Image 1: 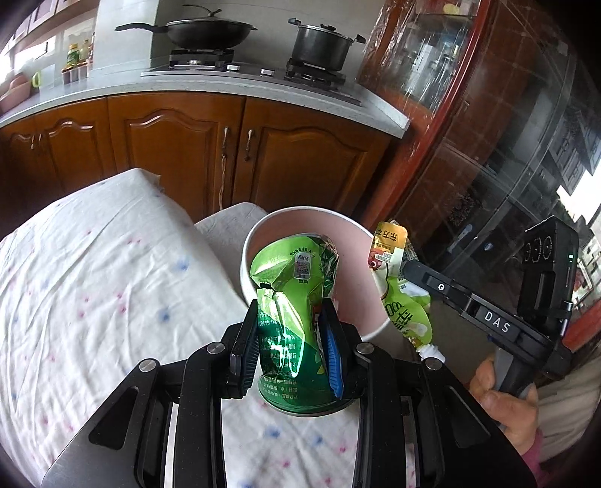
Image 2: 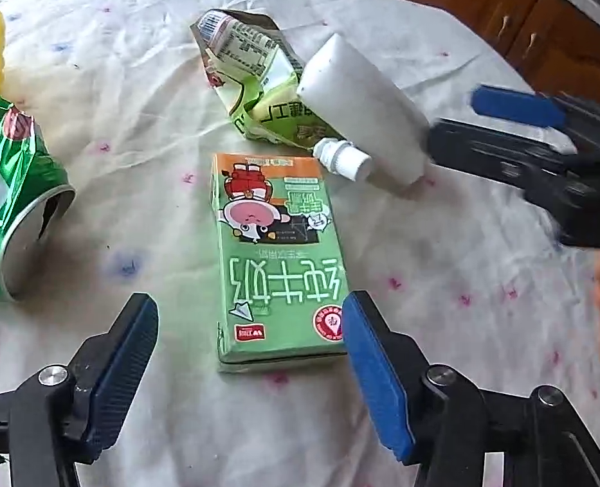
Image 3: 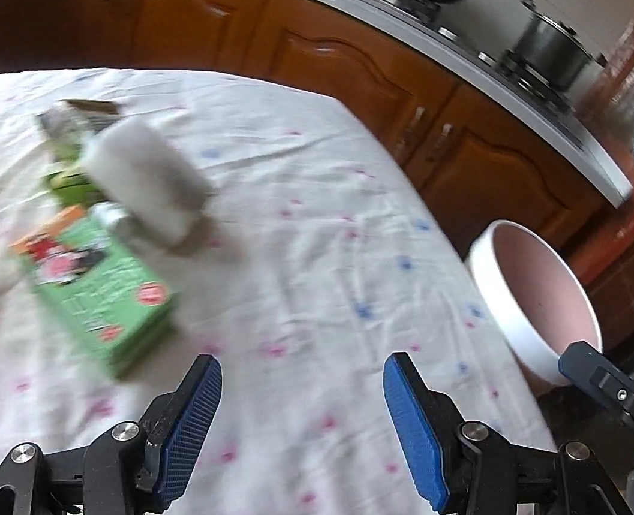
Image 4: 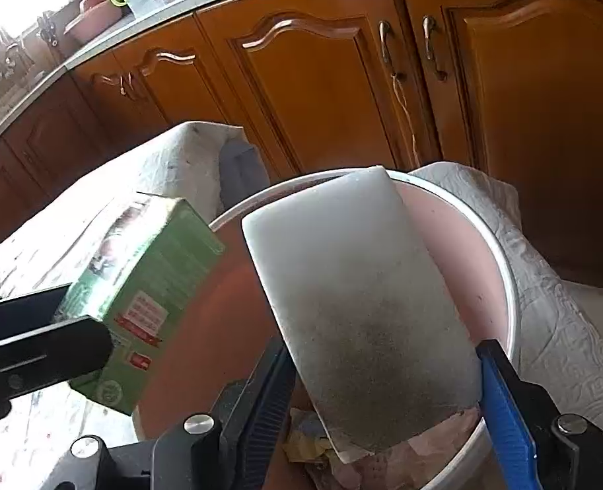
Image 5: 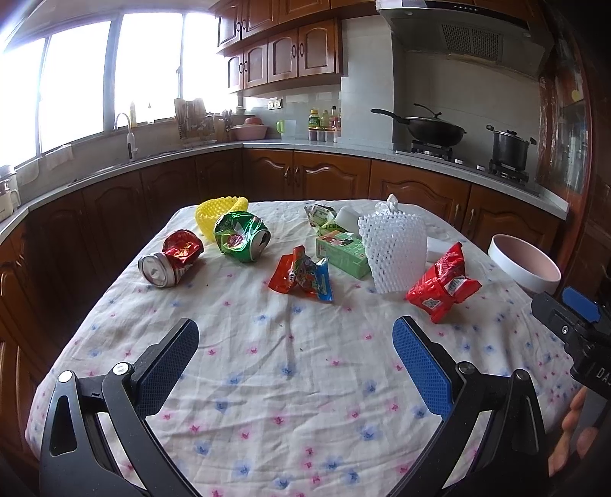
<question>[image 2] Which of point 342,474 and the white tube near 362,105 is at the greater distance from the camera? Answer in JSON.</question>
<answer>{"value": "white tube near 362,105"}</answer>
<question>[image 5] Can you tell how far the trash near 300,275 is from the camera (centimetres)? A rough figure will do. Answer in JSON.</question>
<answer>{"value_cm": 27}</answer>
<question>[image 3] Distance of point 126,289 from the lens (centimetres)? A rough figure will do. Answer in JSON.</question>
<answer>{"value_cm": 16}</answer>
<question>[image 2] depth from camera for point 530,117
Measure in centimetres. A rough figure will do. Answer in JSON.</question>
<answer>{"value_cm": 19}</answer>
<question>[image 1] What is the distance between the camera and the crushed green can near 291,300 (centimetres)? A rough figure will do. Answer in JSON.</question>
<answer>{"value_cm": 9}</answer>
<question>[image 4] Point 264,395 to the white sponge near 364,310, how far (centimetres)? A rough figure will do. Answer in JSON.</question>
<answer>{"value_cm": 4}</answer>
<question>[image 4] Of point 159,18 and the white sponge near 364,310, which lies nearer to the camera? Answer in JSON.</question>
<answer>{"value": "white sponge near 364,310"}</answer>
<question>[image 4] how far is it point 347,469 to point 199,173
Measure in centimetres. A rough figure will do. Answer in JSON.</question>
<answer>{"value_cm": 30}</answer>
